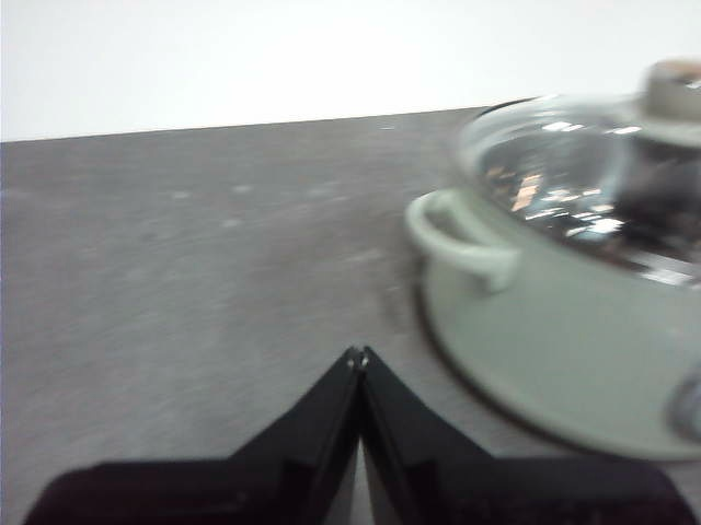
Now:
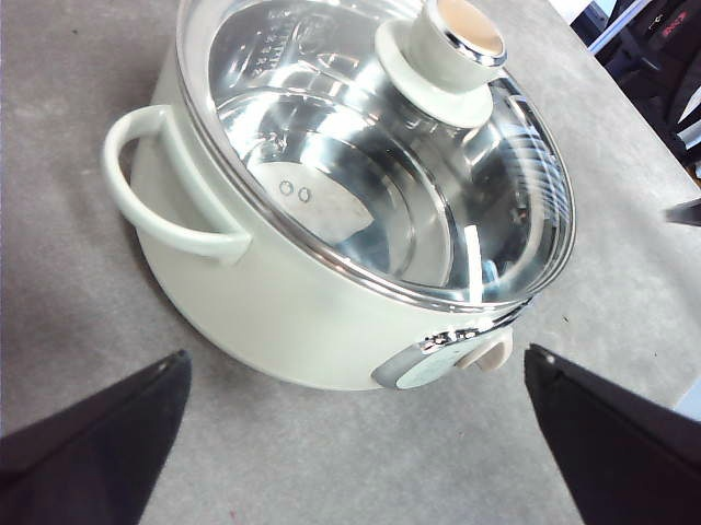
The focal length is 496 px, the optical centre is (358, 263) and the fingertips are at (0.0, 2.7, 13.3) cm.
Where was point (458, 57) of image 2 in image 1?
[697, 92]
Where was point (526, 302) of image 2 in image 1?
out of view
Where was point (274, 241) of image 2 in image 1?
[543, 255]
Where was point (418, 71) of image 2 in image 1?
[666, 117]
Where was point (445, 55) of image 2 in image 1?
[684, 95]
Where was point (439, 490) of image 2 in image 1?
out of view
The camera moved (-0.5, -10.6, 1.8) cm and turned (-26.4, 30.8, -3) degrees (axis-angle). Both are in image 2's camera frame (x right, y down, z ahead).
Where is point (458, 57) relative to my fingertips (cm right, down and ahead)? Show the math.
Same point in image 1: (697, 92)
Lens distortion: small
Without the rotation = (697, 92) rotated by (26.4, -30.8, 3) degrees = (442, -146)
Disparity in y = -146 - 57 = -203 px
Pixels from centre = -146 - 263 = -409 px
Depth = (focal length * move down - pixels from centre * move ahead) / disparity = (496 * (-10.6) - (-409) * 1.8) / (-203) = (-5257.6 - (-736.2)) / (-203) = -4521.4 / (-203) = 22.3 cm
Right of the camera = (x - centre x) * depth / focal length = (458 - 358) * 22.3 / 496 = 4.5 cm
Down from the camera = (y - centre y) * depth / focal length = (57 - 263) * 22.3 / 496 = -9.3 cm
Offset = (right, down, depth) - fingertips = (4.5, -9.3, 22.3) - (0.0, 2.7, 13.3) = (4.5, -12.0, 9.0) cm
Between the fingers? no
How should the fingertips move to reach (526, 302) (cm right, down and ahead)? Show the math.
Same point in image 1: out of view, so can't triangulate
Depth by eye ~ 25.4 cm
Right of the camera = (x - centre x) * depth / focal length = (526 - 358) * 25.4 / 496 = 8.6 cm
Down from the camera = (y - centre y) * depth / focal length = (302 - 263) * 25.4 / 496 = 2.0 cm
Offset = (right, down, depth) - fingertips = (8.6, 2.0, 25.4) - (0.0, 2.7, 13.3) = (8.6, -0.7, 12.1) cm
Between the fingers? no
